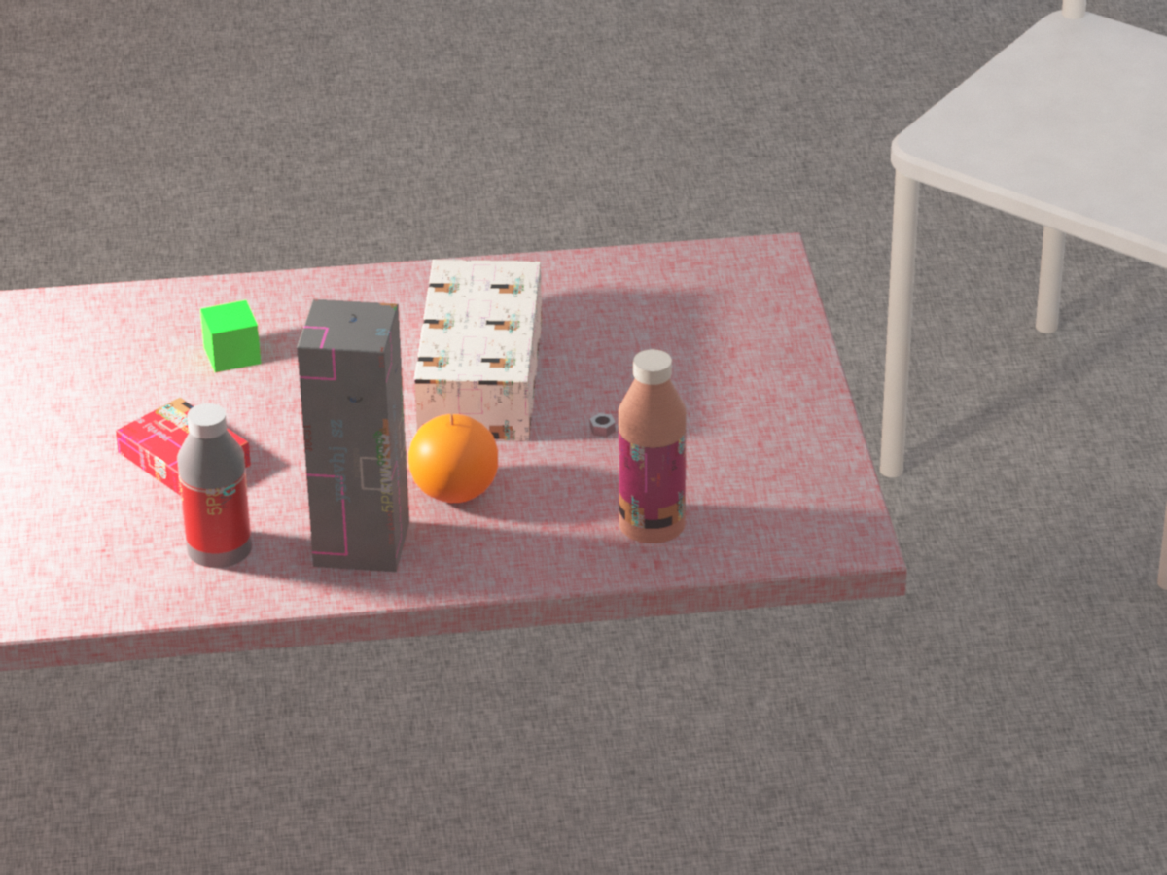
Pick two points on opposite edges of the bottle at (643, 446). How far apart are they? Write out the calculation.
Physical size ≈ 5.4 cm
Edge pixels: (618, 446), (686, 446)
Size in pixels = 686 - 618 = 68 px
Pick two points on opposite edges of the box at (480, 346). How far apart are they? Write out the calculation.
Physical size ≈ 10.2 cm
Edge pixels: (420, 340), (538, 353)
Size in pixels = √((538 - 420)² + (353 - 340)²) = 119 px
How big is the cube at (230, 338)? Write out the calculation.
Physical size ≈ 5.7 cm
Edge pixels: (224, 304), (236, 367)
Size in pixels = √((236 - 224)² + (367 - 304)²) = 64 px
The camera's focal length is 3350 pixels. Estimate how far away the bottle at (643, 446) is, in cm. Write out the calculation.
Distance = focal length × physical size / size in pixels = 3350 × 5.4 / 68 = 266.0 cm
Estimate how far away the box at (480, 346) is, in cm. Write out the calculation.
Distance = focal length × physical size / size in pixels = 3350 × 10.2 / 119 = 287.1 cm
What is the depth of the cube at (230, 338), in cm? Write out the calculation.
Distance = focal length × physical size / size in pixels = 3350 × 5.7 / 64 = 298.4 cm
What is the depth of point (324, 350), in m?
2.583
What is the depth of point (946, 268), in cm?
444.7
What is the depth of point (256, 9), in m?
5.039
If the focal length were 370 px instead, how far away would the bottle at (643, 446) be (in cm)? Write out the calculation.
Distance = focal length × physical size / size in pixels = 370 × 5.4 / 68 = 29.4 cm
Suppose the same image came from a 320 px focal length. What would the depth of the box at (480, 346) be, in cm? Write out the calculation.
Distance = focal length × physical size / size in pixels = 320 × 10.2 / 119 = 27.4 cm
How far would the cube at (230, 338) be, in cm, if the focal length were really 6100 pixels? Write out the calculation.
Distance = focal length × physical size / size in pixels = 6100 × 5.7 / 64 = 543.3 cm
